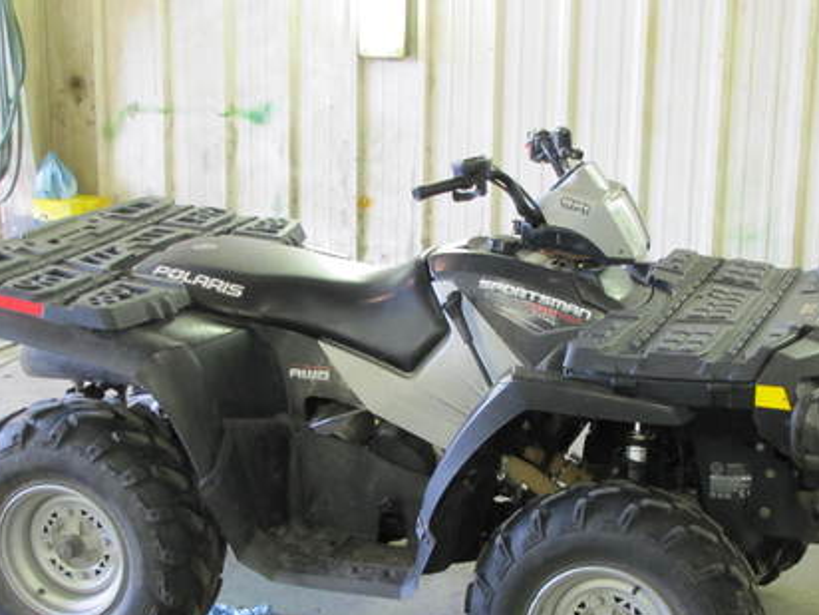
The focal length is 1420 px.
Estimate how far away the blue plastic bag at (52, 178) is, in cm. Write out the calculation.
Edge pixels: (53, 152), (53, 199)
Real span ≈ 29.2 cm
Span in the image = 199 - 152 = 47 px
Distance from the camera = focal length * real span / span in the image = 1420 * 29.2 / 47 = 882.2 cm
